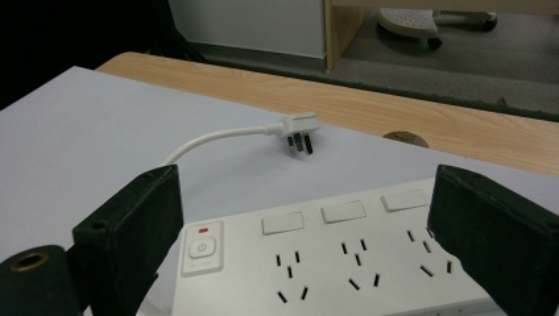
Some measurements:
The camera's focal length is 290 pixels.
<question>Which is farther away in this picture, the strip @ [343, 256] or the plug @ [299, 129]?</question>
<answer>The plug</answer>
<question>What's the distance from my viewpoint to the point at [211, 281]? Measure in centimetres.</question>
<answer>18.5 centimeters</answer>
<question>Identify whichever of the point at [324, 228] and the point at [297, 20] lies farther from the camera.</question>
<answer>The point at [297, 20]</answer>
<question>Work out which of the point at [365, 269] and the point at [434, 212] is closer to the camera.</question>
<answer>The point at [434, 212]</answer>
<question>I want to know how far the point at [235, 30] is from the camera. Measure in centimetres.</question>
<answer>159.9 centimeters</answer>
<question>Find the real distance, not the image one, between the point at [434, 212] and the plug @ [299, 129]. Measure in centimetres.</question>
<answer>17.6 centimeters</answer>
